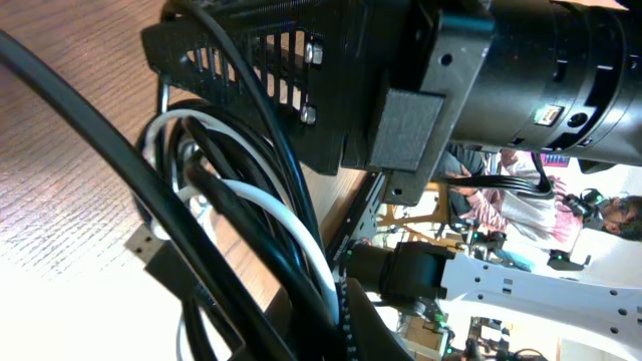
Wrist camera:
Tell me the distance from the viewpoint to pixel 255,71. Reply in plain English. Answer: It's roughly 104 mm from the lens.
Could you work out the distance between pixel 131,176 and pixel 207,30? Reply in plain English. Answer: 51 mm
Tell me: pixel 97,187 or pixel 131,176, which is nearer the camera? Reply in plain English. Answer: It's pixel 131,176.
